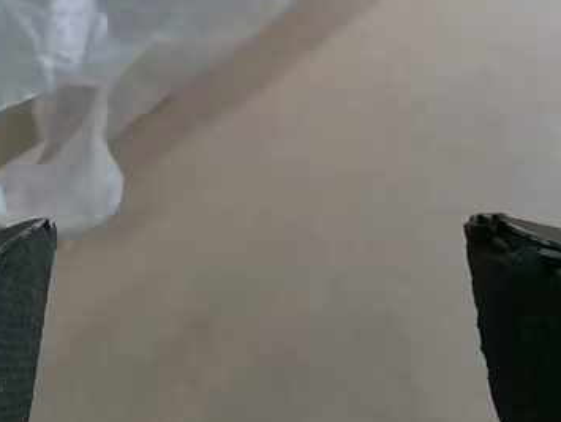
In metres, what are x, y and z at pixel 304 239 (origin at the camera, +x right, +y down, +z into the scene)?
(0.006, 0.008, 0.184)

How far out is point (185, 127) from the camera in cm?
21.1

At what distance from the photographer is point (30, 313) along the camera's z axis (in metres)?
0.087

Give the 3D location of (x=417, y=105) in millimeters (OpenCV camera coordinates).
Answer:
(50, -39, 236)

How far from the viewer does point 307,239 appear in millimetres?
184

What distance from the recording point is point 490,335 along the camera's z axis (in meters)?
0.097

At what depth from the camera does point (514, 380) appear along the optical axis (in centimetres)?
8.8

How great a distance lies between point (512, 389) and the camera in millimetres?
89

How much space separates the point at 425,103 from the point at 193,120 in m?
0.087

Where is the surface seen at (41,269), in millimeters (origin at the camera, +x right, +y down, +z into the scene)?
(-37, 9, 93)

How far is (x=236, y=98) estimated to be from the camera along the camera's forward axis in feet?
0.736

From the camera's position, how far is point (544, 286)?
8.2 centimetres

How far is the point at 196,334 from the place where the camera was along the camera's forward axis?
0.156 meters
